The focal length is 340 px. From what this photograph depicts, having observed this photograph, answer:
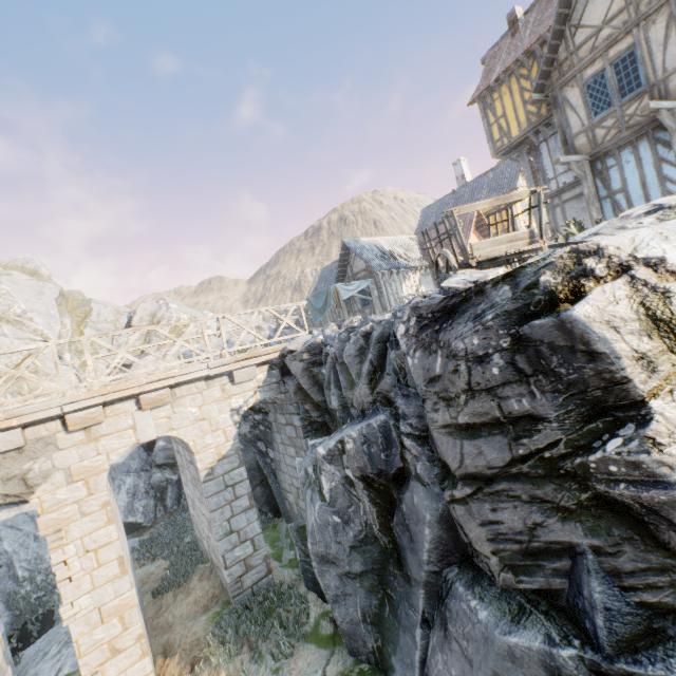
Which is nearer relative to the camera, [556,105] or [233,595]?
[233,595]

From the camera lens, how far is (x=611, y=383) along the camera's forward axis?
3.60 meters

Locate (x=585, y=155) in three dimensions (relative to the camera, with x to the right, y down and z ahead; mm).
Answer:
(8948, -6582, 12211)

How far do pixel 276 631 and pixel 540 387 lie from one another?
8.01m

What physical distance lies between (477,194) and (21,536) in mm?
35073

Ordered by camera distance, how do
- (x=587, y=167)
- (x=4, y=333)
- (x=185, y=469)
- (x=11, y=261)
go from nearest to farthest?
(x=185, y=469) → (x=587, y=167) → (x=4, y=333) → (x=11, y=261)

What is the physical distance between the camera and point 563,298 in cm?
395

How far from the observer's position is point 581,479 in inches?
157

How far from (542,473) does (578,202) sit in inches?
611

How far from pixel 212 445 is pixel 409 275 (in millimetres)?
18541

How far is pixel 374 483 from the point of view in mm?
6402

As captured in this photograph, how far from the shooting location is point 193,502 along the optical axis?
10.5m

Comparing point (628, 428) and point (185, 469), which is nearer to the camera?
point (628, 428)

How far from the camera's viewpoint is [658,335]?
138 inches

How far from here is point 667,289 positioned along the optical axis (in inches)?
136

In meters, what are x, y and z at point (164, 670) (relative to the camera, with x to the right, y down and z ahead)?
(-4.02, 7.69, 7.83)

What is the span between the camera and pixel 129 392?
25.2ft

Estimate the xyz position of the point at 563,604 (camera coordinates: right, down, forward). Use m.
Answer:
(2.85, 3.37, 4.27)

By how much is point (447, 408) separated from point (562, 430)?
140 cm

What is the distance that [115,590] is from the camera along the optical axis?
7.28m

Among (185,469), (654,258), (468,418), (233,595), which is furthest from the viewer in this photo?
(185,469)

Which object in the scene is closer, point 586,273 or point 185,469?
point 586,273

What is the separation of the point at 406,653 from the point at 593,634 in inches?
129
